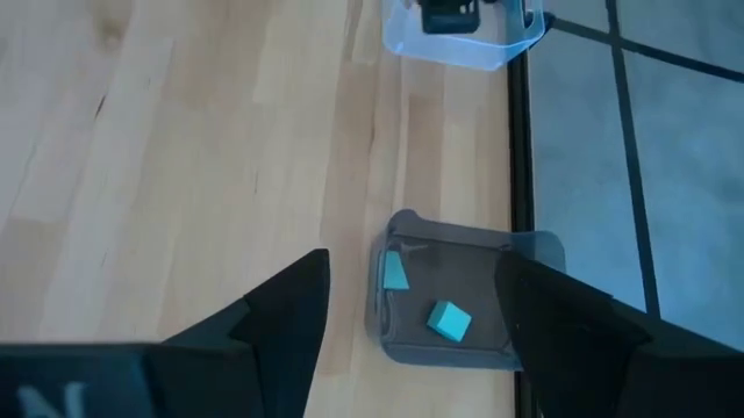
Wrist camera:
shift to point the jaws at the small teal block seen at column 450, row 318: Right 0.07m and down 0.19m.
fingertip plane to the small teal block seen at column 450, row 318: 0.23m.
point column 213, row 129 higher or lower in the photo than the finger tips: Higher.
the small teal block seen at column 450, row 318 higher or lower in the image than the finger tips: Lower.
